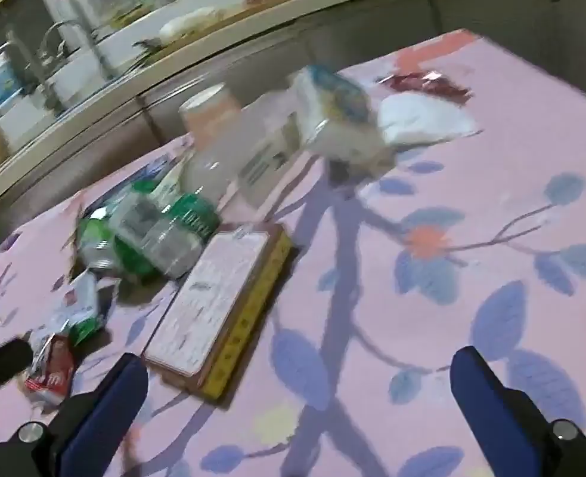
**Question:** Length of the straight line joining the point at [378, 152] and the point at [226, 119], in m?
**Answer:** about 0.169m

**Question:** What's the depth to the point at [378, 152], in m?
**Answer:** about 0.288m

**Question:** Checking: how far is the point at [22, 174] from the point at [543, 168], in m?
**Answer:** about 0.941m

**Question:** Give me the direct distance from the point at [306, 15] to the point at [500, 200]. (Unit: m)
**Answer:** about 0.694m

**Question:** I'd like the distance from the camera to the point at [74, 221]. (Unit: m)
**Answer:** about 0.536m

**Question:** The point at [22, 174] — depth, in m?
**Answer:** about 0.679m

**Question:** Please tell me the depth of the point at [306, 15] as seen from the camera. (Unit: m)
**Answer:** about 0.712m

